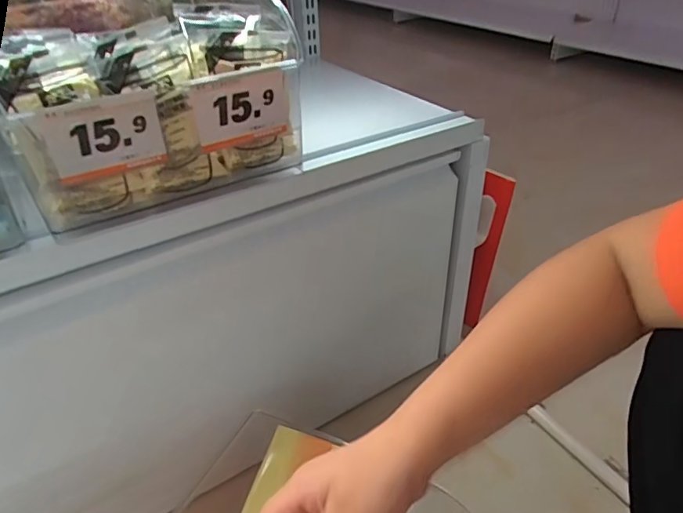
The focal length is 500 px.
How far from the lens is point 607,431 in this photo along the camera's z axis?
2.329 feet

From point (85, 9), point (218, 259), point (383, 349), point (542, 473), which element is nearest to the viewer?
point (218, 259)

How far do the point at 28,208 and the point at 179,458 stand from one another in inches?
13.40

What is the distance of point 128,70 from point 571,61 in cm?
188.3

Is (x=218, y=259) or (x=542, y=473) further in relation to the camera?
(x=542, y=473)

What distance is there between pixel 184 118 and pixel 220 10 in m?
0.13

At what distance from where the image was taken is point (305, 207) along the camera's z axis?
20.22 inches

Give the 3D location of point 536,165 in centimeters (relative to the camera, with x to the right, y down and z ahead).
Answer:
(48.2, -22.3, 124.2)

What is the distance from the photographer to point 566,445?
25.70 inches

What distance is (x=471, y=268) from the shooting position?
0.75 m

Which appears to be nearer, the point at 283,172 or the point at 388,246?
the point at 283,172

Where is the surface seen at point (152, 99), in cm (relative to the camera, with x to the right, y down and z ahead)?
(-14.5, -12.0, 38.6)

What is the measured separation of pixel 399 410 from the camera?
1.027 feet

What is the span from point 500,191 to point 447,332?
23.3 cm

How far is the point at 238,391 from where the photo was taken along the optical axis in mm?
615

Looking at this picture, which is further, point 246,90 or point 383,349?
point 383,349

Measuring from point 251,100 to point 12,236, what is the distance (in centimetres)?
21.8

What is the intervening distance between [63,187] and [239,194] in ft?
0.48

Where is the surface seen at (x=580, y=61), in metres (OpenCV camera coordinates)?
(0.866, -0.707, 1.828)

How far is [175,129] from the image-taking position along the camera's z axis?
41.4cm

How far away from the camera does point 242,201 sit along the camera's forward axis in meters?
0.48

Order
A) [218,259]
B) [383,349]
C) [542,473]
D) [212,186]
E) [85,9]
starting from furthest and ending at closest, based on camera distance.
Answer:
[85,9]
[383,349]
[542,473]
[218,259]
[212,186]

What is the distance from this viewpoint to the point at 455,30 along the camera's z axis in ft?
7.88
